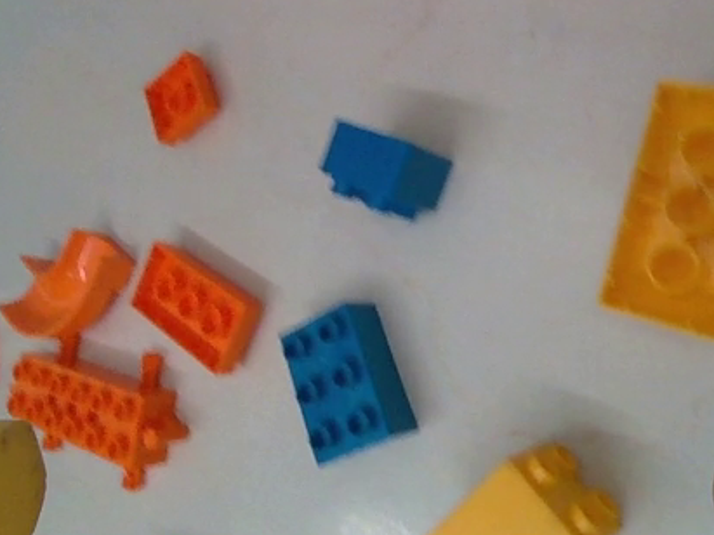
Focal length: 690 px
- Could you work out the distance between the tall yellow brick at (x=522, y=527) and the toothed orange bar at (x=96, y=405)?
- 200 mm
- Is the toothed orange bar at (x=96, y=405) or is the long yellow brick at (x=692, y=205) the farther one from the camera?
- the toothed orange bar
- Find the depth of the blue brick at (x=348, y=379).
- 228 mm
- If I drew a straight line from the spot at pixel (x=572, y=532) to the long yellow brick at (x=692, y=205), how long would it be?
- 89 mm
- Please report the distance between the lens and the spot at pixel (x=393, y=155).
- 215 mm
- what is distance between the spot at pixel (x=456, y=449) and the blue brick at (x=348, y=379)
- 42 mm
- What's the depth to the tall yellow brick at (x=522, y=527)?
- 182 mm
